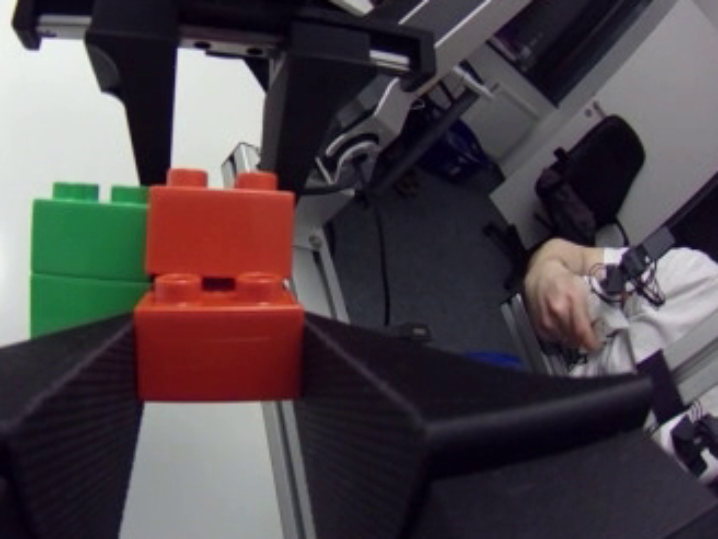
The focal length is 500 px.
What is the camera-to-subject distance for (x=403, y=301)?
192.0 centimetres

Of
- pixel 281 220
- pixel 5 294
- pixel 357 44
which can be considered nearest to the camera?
pixel 281 220

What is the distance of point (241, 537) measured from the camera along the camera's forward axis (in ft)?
0.973

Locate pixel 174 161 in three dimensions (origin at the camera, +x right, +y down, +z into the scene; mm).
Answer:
(-174, -102, 439)

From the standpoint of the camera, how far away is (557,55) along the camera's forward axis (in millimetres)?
3218

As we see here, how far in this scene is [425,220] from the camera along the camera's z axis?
2438 mm

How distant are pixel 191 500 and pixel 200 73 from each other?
487mm

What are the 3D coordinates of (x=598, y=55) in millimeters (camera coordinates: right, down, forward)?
(1911, -1441, 3198)

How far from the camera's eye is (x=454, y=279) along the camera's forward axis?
231.4 cm

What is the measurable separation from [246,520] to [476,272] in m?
2.322

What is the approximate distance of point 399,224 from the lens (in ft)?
7.361

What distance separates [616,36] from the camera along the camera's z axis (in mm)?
3083

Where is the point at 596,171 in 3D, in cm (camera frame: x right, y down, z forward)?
(144.7, -49.5, 268.9)

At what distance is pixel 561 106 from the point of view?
3.373m

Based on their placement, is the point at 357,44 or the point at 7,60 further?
the point at 7,60

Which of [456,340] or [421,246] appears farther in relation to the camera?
[421,246]

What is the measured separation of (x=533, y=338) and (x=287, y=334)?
26.32 inches

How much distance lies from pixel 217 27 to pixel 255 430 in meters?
0.284

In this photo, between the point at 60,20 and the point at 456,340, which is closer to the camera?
the point at 60,20

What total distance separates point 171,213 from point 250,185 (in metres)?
0.020

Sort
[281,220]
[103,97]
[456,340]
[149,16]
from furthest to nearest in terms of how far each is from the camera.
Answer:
1. [456,340]
2. [103,97]
3. [149,16]
4. [281,220]

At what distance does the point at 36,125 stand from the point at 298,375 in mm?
380

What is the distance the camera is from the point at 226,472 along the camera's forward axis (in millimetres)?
315
